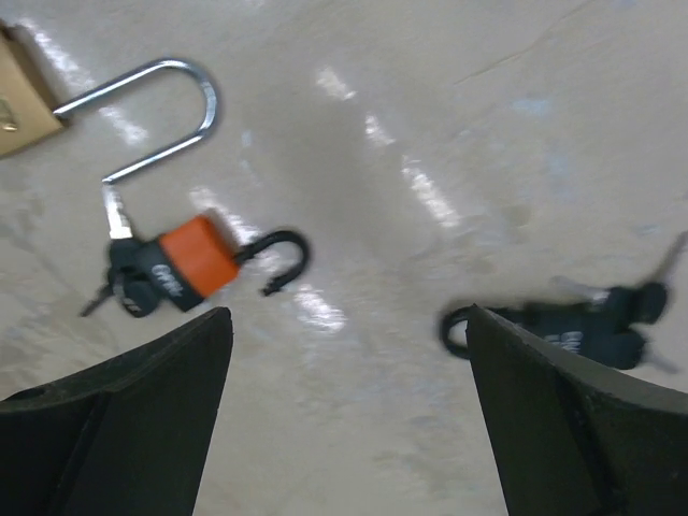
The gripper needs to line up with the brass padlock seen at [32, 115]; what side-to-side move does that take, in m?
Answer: 0.164 left
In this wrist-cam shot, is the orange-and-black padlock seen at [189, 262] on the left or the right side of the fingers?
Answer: left
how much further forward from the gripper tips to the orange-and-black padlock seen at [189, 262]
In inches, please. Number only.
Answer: 2.7
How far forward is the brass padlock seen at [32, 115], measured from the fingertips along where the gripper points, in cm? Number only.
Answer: 11.5
